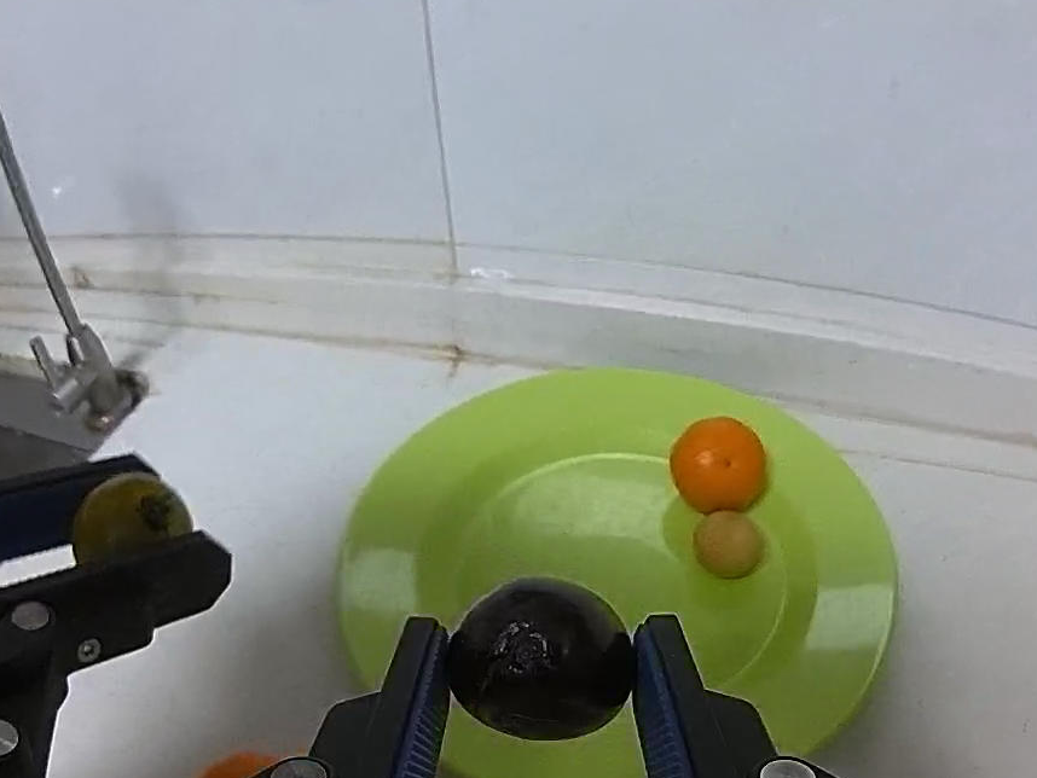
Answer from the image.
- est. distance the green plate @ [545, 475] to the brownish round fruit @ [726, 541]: 9.1 cm
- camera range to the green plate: 33.0 cm
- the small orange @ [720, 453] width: 3.9 cm
